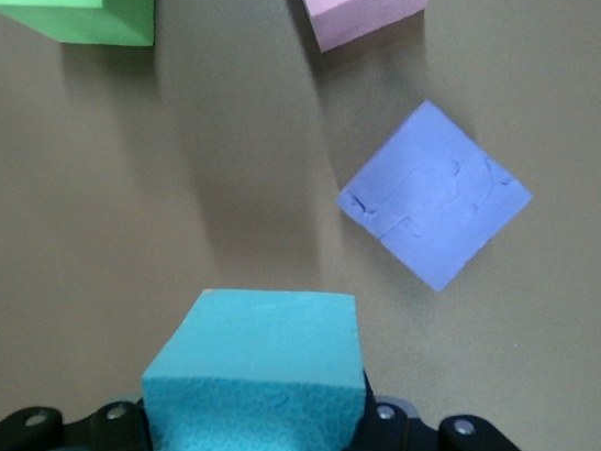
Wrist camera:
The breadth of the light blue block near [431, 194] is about 2.4 inches.
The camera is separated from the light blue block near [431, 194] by 7.3 inches.
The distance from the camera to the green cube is 7.4 inches.
